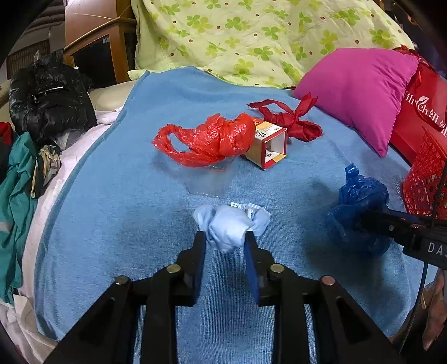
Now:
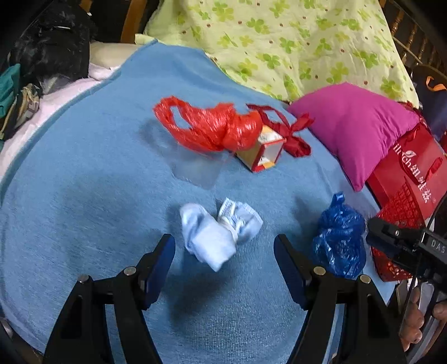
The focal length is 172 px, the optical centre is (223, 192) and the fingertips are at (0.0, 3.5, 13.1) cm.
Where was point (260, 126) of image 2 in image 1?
[251, 126]
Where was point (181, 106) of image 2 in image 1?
[176, 131]
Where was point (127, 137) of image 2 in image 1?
[143, 169]
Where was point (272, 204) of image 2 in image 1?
[287, 196]
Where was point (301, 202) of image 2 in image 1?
[319, 186]
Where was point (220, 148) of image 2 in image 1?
[221, 158]
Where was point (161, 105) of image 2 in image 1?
[159, 136]
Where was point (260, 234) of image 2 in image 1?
[277, 228]
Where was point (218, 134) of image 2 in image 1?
[213, 146]
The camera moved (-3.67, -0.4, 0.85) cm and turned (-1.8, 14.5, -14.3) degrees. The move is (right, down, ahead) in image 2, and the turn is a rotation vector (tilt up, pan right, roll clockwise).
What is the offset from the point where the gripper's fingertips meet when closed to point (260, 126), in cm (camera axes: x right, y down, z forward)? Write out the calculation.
Same point in image 1: (251, 126)
Lens distortion: small
Without the rotation = (251, 126) rotated by (1.8, -14.5, 14.3) degrees = (224, 125)
Disparity in x = 224 - 260 = -36 px
Pixels from centre = 224 - 223 = 1 px
Depth = (focal length × move right - pixels from centre × move ahead) / disparity = (172 × (-3.67) - 1 × 0.85) / (-36) = (-631.24 - 0.85) / (-36) = -632.09 / (-36) = 17.6 cm
Right of the camera ≈ 4.1 cm
Down from the camera ≈ -7.2 cm
From the fingertips = (right, down, depth) - fingertips = (4.1, -7.2, 17.6) - (0.0, 3.5, 13.1) = (4.1, -10.7, 4.5) cm
Is that point where the fingertips would close? no
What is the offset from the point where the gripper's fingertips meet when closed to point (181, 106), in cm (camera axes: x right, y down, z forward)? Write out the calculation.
Same point in image 1: (176, 131)
Lens distortion: large, but it mostly cancels out here
Without the rotation = (176, 131) rotated by (1.8, -14.5, 14.3) degrees = (144, 102)
Disparity in x = 144 - 181 = -37 px
Pixels from centre = 144 - 223 = -79 px
Depth = (focal length × move right - pixels from centre × move ahead) / disparity = (172 × (-3.67) - (-79) × 0.85) / (-37) = (-631.24 - (-67.15)) / (-37) = -564.09 / (-37) = 15.2 cm
Right of the camera ≈ -4.1 cm
Down from the camera ≈ -8.5 cm
From the fingertips = (right, down, depth) - fingertips = (-4.1, -8.5, 15.2) - (0.0, 3.5, 13.1) = (-4.1, -12.0, 2.1) cm
Is that point where the fingertips would close? no
